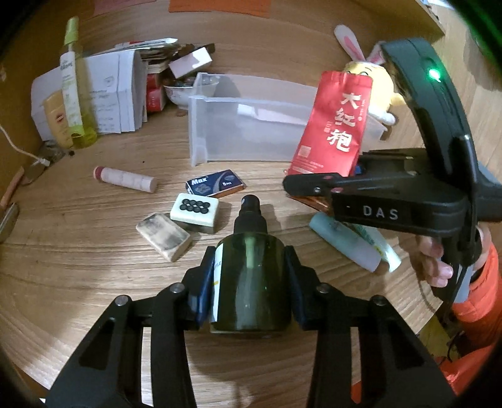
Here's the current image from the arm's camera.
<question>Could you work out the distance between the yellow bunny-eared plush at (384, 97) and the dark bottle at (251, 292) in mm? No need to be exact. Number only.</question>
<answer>448</answer>
